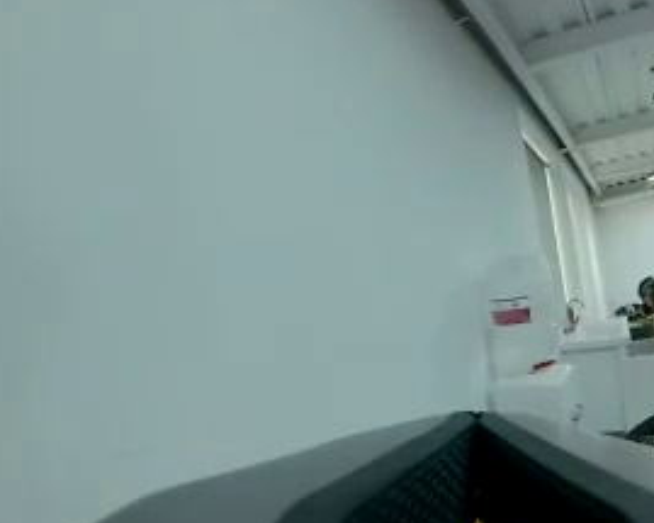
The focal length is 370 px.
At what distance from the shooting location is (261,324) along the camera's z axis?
0.762m

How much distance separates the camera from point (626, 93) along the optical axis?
8.110 ft

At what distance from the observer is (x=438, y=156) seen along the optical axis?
139.2 centimetres

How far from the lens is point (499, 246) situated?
1671mm

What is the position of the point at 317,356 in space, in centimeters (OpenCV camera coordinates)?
(-2.7, 20.8, 83.8)

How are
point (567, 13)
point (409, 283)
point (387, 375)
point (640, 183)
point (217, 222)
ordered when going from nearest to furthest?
point (217, 222), point (387, 375), point (409, 283), point (567, 13), point (640, 183)

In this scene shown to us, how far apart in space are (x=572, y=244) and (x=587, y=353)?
2.256m

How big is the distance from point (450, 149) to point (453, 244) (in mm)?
445

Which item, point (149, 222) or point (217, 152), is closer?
point (149, 222)

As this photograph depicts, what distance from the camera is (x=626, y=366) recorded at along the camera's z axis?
1.655 m

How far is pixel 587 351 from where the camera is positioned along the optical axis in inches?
72.04

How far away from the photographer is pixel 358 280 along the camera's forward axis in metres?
0.969

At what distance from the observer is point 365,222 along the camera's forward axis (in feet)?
3.365

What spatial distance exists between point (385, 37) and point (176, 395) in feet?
4.218

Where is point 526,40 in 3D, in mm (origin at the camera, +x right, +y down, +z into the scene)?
(1271, -1597, 2053)

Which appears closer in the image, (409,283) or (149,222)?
(149,222)

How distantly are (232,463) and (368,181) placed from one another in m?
0.775

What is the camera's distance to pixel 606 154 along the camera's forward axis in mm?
3631

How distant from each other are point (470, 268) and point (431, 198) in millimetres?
351

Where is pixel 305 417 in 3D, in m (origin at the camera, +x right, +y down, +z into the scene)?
(-0.059, 0.323, 0.782)

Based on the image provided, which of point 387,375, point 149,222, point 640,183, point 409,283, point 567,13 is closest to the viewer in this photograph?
point 149,222

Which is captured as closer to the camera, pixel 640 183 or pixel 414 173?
pixel 414 173

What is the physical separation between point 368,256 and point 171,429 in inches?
24.27
